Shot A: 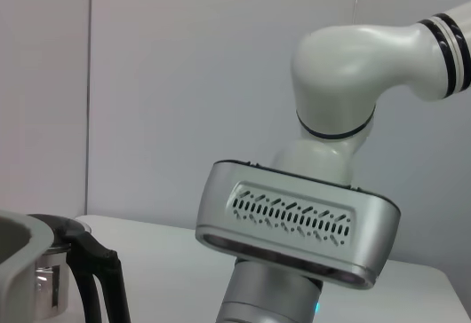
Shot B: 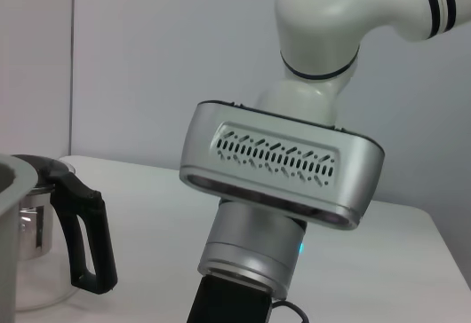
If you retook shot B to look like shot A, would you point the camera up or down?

up

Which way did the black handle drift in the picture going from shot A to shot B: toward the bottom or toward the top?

toward the top

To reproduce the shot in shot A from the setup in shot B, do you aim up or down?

up

